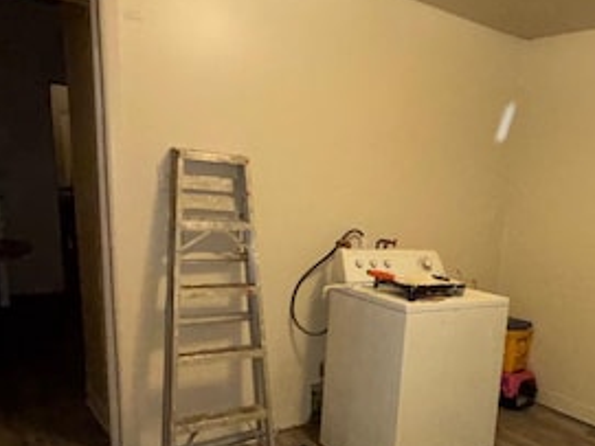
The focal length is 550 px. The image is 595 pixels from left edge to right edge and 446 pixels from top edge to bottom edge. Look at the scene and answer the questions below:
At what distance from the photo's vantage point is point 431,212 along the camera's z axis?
11.2 ft

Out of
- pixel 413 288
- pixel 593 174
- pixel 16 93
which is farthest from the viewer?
pixel 16 93

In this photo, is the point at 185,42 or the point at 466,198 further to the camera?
the point at 466,198

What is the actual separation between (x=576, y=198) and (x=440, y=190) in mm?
867

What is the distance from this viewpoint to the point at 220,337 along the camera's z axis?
2.86 metres

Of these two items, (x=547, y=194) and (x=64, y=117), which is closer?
(x=547, y=194)

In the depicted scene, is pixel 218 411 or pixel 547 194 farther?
pixel 547 194

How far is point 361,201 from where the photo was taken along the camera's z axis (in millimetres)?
3163

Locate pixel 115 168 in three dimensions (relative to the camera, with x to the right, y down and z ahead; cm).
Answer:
(-69, -20, 260)

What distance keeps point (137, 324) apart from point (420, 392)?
1309 mm

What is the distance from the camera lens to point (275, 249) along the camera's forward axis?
2969 millimetres

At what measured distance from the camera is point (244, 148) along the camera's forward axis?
286cm

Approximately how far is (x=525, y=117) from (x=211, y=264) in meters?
2.27

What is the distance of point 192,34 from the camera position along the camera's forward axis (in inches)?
107

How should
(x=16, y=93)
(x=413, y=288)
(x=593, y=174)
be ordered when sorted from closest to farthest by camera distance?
(x=413, y=288) → (x=593, y=174) → (x=16, y=93)

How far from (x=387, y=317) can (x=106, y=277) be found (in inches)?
49.5

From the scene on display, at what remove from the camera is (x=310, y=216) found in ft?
9.96

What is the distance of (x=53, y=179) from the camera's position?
593cm

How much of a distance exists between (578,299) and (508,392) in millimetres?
750

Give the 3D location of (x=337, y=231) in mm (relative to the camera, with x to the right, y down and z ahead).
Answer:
(255, 63, 3108)

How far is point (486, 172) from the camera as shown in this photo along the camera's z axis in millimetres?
3617

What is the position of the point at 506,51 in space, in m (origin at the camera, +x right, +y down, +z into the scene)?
(1.40, -1.12, 3.57)

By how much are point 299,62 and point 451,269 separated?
1.58m
